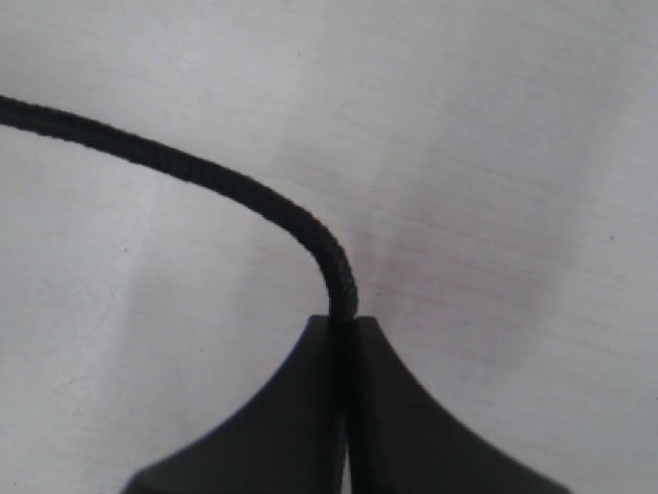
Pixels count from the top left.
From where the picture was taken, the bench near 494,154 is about 0.146 m away.
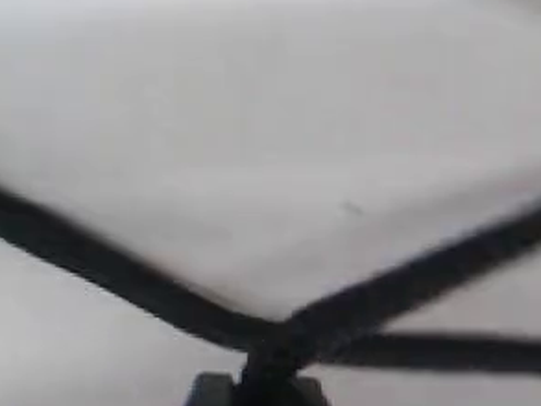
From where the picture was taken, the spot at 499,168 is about 0.152 m away.
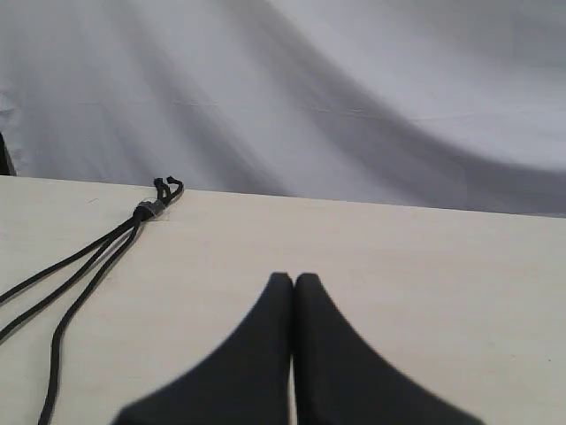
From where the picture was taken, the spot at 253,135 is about 0.968 m away.
